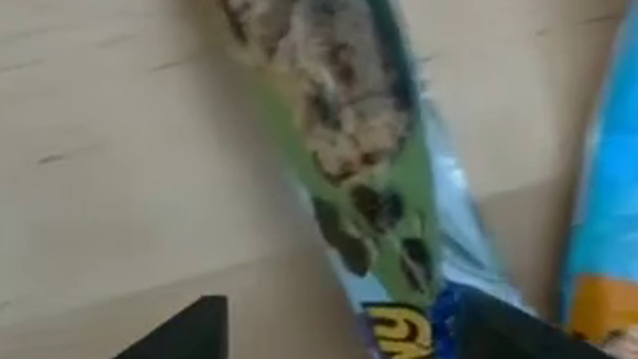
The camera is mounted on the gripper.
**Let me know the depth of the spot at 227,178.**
12.4 cm

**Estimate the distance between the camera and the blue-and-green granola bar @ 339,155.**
11.2 cm

